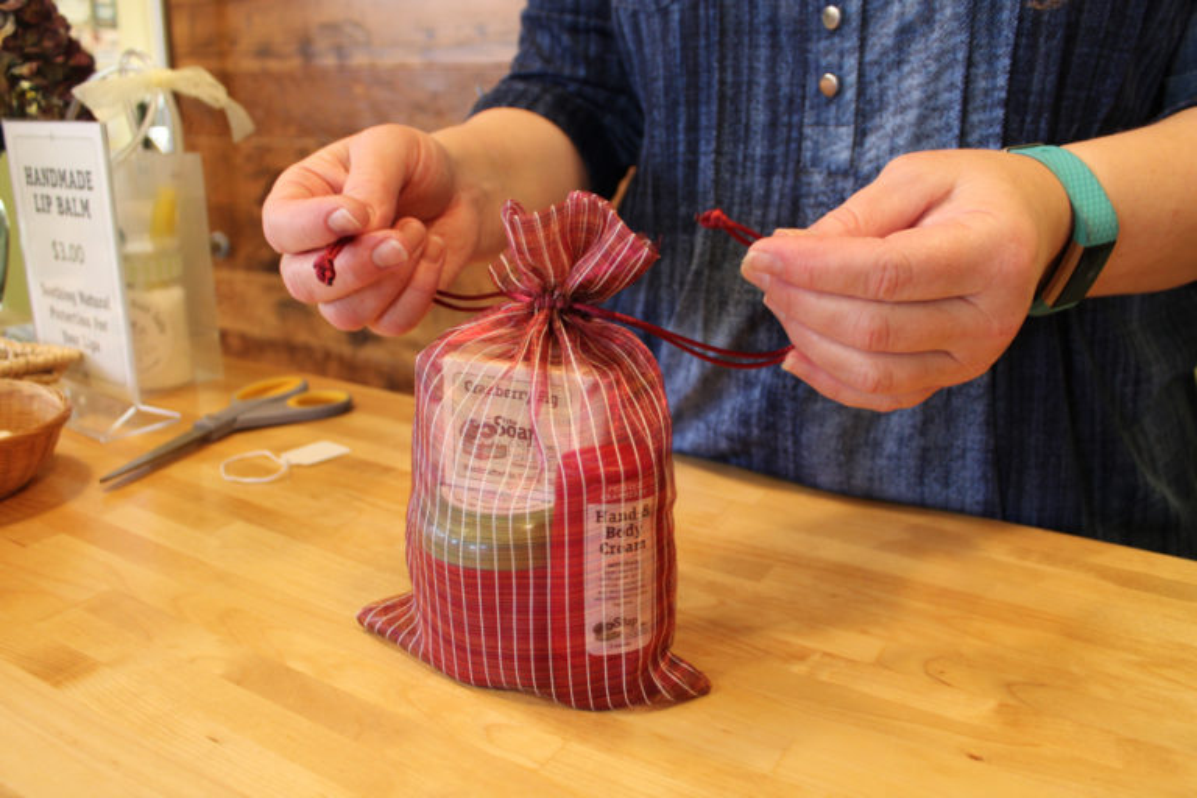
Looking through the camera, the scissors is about 719 mm away.
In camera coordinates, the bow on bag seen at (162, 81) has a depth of 752 mm.
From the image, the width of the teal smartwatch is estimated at 17 mm.
